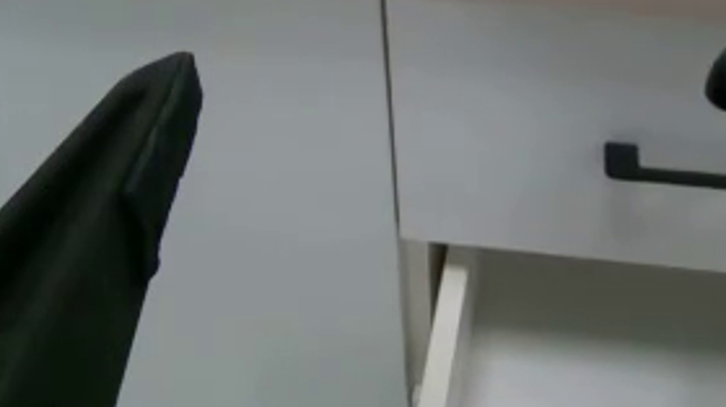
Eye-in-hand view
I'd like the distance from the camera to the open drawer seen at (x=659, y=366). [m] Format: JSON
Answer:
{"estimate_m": 0.697}
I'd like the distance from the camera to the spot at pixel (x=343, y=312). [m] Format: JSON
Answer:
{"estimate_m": 0.663}
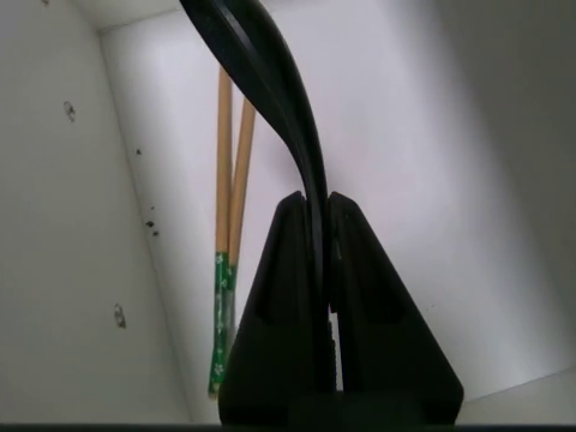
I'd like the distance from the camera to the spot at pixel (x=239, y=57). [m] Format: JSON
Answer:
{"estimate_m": 0.101}
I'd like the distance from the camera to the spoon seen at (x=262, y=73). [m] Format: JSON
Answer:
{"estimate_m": 0.099}
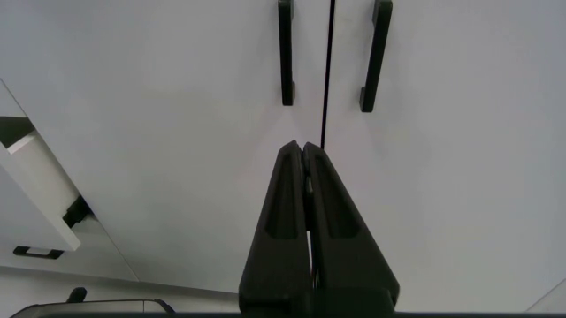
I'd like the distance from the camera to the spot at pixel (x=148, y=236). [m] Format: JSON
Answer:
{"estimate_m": 0.540}
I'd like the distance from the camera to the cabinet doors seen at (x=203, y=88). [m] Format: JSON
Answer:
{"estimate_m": 0.326}
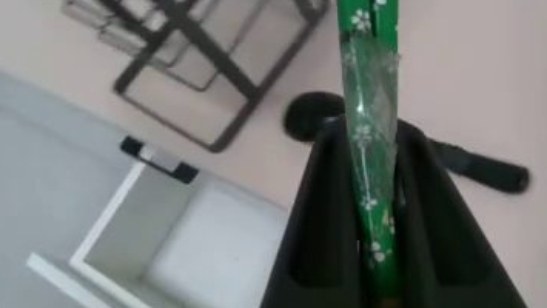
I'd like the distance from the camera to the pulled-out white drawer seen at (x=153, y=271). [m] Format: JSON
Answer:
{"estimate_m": 0.804}
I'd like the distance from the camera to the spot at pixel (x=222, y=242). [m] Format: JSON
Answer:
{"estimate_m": 0.762}
